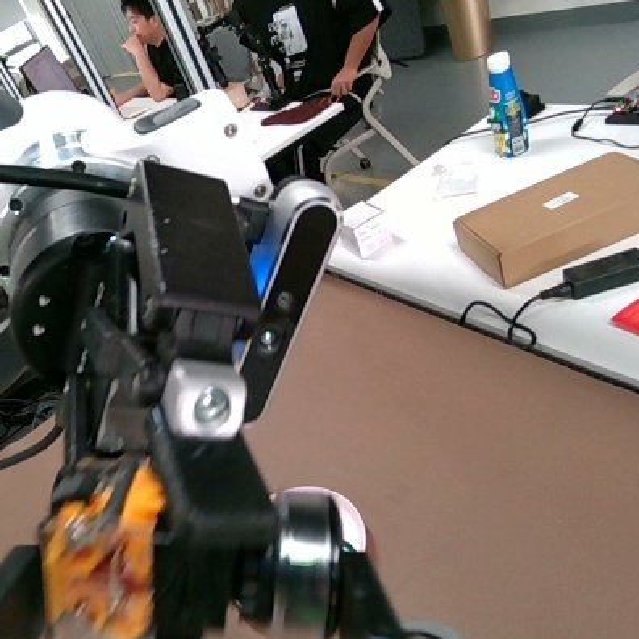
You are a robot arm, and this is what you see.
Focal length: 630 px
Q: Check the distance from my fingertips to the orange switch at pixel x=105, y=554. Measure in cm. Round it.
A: approx 4 centimeters
